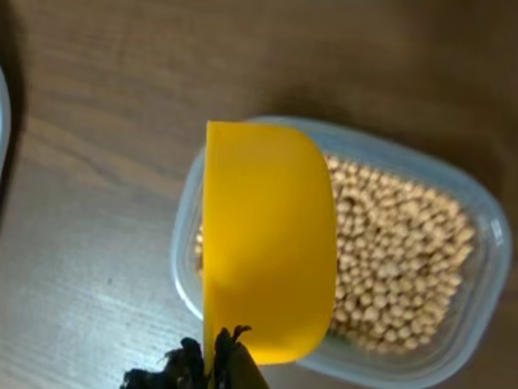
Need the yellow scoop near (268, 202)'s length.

Looks like 61 mm.

